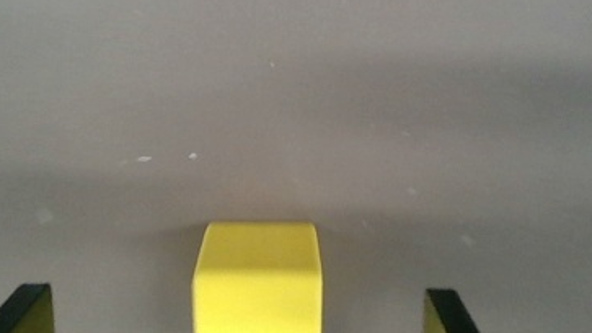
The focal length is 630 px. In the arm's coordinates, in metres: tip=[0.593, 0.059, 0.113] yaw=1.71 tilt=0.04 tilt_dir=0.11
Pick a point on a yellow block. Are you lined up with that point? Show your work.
Yellow block: pixel (258, 268)
Spot straight below the gripper: (259, 167)
Gap right in the picture ≈ 0.000 m
Gap up in the picture ≈ -0.028 m
Picture right, in the arm's axes = (cos(yaw), sin(yaw)) = (cos(1.71), sin(1.71)) = (-0.139, 0.990)
Picture up, in the arm's axes = (-sin(yaw), cos(yaw)) = (-0.990, -0.139)
Move = gap right * picture right + gap up * picture up = 0.000 * (-0.139, 0.990) + (-0.028) * (-0.990, -0.139) = (0.028, 0.004) m
New position = tip + move = (0.593, 0.059) + (0.028, 0.004) = (0.621, 0.063) m
Distance to move = sqrt(0.028^2 + 0.004^2) = 0.028 m
Lined up (within 0.02 m)? 0.028 >= 0.02, so no
